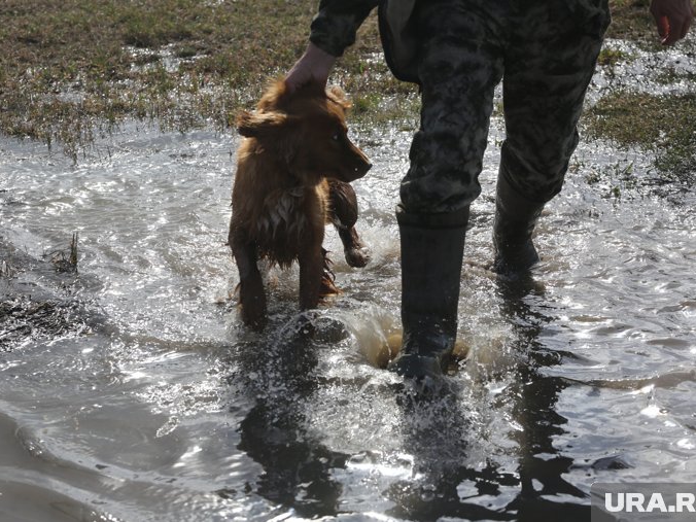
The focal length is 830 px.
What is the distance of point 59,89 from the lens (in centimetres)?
1053

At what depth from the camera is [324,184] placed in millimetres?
4964

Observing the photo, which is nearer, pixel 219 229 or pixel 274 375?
pixel 274 375

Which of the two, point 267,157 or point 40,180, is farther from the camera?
point 40,180

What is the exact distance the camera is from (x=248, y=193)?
4.35m

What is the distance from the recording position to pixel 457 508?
8.45 feet

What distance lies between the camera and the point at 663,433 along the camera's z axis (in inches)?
119

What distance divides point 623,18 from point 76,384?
10823mm

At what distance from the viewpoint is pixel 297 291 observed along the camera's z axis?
16.9 feet

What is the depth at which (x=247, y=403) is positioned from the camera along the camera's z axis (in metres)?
3.34

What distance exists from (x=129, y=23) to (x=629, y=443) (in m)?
12.9

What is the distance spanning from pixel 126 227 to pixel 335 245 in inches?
58.8

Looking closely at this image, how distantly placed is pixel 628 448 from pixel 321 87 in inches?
92.9

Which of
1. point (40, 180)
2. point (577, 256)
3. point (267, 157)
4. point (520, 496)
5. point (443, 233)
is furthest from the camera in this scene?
point (40, 180)

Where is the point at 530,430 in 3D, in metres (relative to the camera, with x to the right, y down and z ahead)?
(0.67, 0.62, 3.06)

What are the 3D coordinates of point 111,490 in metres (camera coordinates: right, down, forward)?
(-0.76, 0.74, 2.68)

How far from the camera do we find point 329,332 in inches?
163

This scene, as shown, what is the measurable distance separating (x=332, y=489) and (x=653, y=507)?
100 cm

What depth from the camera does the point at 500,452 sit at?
9.52 ft

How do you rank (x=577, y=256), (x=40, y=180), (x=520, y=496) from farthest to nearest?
(x=40, y=180)
(x=577, y=256)
(x=520, y=496)

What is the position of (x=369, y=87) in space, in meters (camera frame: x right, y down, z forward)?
(0.25, -2.09, 9.98)

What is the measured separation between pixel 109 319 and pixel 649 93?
696 centimetres

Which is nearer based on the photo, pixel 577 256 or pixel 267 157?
pixel 267 157
